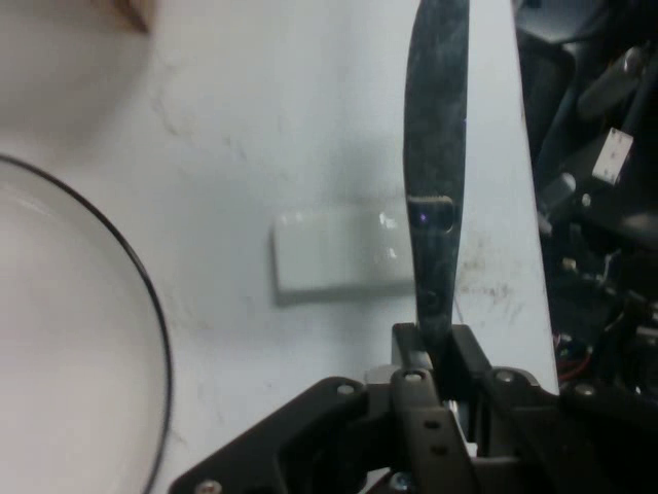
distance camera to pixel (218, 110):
0.259 metres
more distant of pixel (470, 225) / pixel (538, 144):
pixel (538, 144)
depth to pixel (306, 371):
0.250 metres
